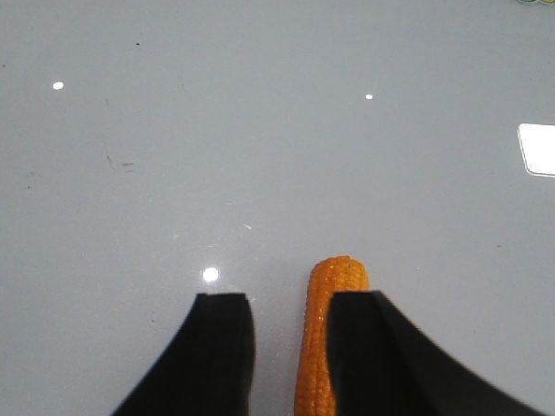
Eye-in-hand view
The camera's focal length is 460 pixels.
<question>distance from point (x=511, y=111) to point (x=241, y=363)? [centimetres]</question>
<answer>Approximately 50.0cm.</answer>
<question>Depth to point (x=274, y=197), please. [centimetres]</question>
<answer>That's 42.9cm.</answer>
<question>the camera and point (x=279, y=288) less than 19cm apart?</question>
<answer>no</answer>
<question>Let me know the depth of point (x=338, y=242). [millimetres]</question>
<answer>Somewhere near 395mm.</answer>
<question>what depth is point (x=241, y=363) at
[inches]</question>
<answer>The depth is 3.6in.</answer>
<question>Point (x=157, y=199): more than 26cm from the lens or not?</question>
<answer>yes</answer>
